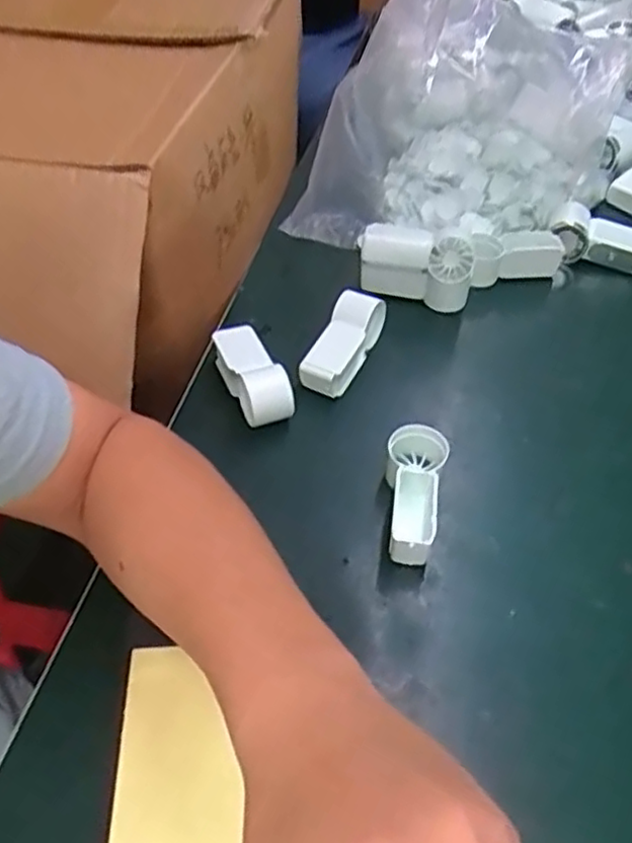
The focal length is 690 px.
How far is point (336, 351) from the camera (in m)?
0.523
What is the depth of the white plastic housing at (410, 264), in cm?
59.0
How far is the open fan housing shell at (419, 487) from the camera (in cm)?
45.9
